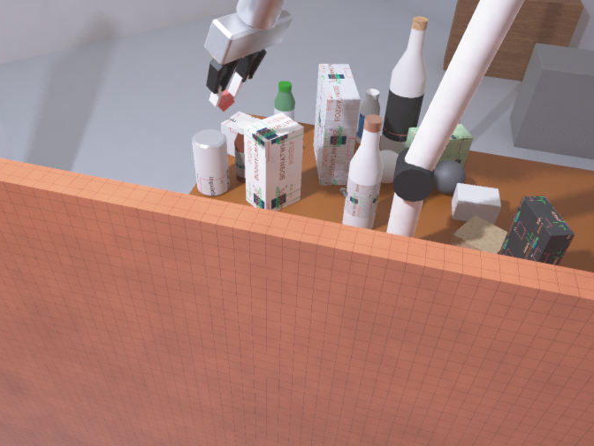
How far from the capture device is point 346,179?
1076mm

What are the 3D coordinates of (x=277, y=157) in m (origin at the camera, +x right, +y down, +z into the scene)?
(-0.036, -0.120, 0.927)

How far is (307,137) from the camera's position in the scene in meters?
1.23

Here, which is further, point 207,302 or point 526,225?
point 526,225

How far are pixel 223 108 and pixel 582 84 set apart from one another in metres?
2.39

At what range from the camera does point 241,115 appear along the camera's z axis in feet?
3.75

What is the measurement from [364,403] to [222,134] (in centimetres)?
72.7

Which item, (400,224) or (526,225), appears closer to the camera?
(526,225)

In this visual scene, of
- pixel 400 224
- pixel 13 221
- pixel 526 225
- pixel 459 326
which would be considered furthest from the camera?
pixel 400 224

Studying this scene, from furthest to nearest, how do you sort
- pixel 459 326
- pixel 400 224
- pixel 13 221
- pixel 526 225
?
pixel 400 224, pixel 526 225, pixel 13 221, pixel 459 326

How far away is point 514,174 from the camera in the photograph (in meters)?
1.14

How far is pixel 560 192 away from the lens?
1097mm

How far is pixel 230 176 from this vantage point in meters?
1.09

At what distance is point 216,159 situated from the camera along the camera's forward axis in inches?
38.68

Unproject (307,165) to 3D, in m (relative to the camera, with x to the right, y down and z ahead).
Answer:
(0.023, -0.128, 1.136)

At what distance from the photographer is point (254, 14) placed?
644mm

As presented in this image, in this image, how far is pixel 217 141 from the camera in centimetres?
97.4

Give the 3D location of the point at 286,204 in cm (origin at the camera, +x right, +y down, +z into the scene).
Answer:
(-2.0, -3.7, 102.2)

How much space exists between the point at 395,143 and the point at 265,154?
0.38 metres

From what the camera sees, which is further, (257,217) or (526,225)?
(526,225)

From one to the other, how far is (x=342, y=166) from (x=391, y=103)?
0.624 feet

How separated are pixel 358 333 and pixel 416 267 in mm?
68

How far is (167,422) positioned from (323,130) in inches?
27.08
